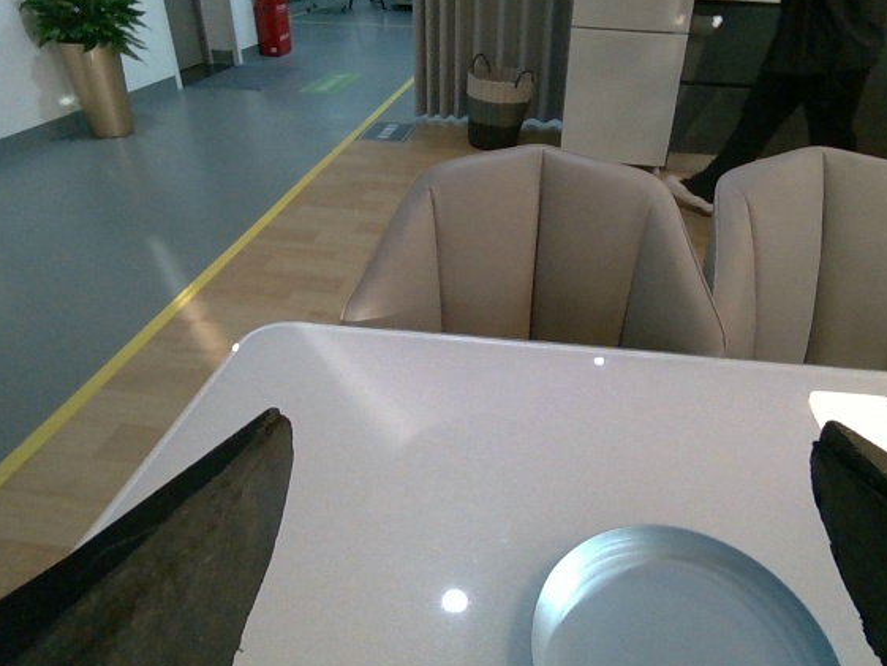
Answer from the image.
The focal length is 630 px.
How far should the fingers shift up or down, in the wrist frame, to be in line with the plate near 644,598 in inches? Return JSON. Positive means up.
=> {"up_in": -13.5}
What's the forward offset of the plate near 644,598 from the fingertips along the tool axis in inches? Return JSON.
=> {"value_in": 8.2}
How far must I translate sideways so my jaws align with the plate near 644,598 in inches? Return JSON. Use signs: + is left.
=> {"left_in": -4.0}
